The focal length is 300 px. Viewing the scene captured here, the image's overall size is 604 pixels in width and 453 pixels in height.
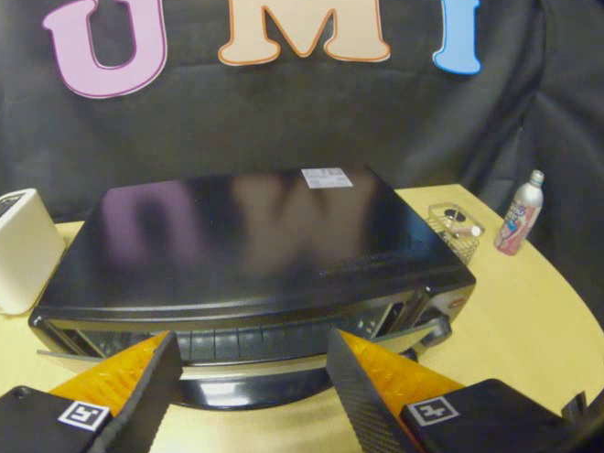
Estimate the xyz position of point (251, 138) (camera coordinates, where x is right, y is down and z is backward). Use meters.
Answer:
(-0.102, -0.210, -0.594)

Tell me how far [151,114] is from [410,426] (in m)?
0.646

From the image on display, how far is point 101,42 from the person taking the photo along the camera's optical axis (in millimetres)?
377

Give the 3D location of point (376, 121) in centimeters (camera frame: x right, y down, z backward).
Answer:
(17.3, -26.7, -62.1)

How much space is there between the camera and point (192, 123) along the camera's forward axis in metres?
0.544

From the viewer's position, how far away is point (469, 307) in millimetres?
390

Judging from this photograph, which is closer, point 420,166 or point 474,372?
point 474,372

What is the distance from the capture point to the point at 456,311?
0.216 metres

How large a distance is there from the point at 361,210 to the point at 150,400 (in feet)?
0.751

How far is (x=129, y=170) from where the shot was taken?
0.574m

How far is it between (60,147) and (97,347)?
58.4 cm

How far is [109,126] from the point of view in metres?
0.500

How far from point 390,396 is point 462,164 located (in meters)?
0.826

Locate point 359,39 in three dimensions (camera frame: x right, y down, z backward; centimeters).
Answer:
(13.2, -42.9, -48.8)

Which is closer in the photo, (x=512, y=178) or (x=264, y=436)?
(x=264, y=436)

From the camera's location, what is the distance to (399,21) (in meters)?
0.469

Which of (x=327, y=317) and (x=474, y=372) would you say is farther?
(x=474, y=372)

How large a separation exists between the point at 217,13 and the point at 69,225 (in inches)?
25.54

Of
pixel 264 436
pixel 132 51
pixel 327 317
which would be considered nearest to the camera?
pixel 327 317

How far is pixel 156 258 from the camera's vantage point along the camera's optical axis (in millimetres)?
201

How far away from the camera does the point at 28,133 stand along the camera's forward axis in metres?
0.440

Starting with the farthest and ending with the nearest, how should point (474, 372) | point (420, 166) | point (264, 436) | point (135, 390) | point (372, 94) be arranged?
point (420, 166), point (372, 94), point (474, 372), point (264, 436), point (135, 390)

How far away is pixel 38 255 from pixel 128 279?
38.3 cm
